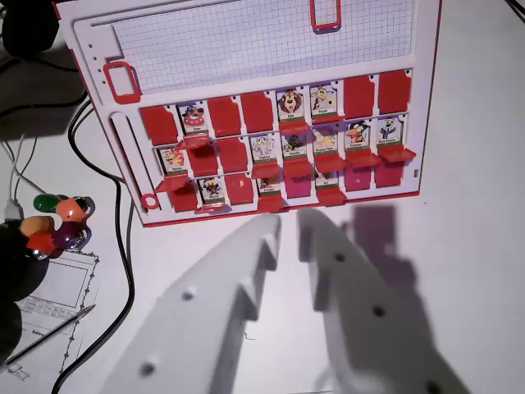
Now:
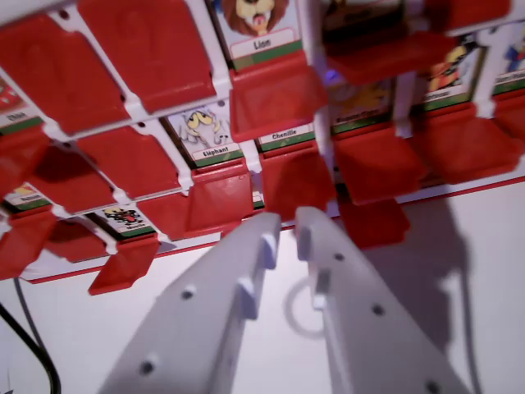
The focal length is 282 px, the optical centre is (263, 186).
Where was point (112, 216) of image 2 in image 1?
[206, 187]
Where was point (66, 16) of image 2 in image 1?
[234, 98]
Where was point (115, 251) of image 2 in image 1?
[201, 207]
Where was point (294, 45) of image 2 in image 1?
[301, 117]
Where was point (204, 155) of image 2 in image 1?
[259, 158]
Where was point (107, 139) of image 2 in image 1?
[228, 141]
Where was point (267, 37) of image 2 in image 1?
[292, 113]
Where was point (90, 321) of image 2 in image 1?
[168, 255]
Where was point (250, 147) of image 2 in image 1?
[280, 157]
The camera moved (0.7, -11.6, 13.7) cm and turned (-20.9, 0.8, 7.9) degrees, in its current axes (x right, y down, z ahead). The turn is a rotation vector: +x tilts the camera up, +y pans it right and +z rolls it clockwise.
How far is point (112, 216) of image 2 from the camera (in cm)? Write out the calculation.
Same point in image 1: (206, 187)
Lens distortion: small
Without the rotation = (206, 187) rotated by (20.9, -0.8, -7.9) degrees = (191, 89)
Shift in y = 89 - 216 = -127 px
Pixels from centre = 89 - 186 = -97 px
Depth = (focal length * move down - pixels from centre * move ahead) / shift = (282 * (-11.6) - (-97) * 13.7) / (-127) = (-3271.2 - (-1328.9)) / (-127) = -1942.3 / (-127) = 15.3 cm
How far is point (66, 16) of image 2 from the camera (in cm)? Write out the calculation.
Same point in image 1: (234, 98)
Lens distortion: small
Without the rotation = (234, 98) rotated by (20.9, -0.8, -7.9) degrees = (201, -29)
Shift in x = 201 - 66 = 135 px
Pixels from centre = 201 - 263 = -62 px
Depth = (focal length * move right - pixels from centre * move ahead) / shift = (282 * 0.7 - (-62) * 13.7) / 135 = (197.4 - (-849.4)) / 135 = 1046.8 / 135 = 7.8 cm
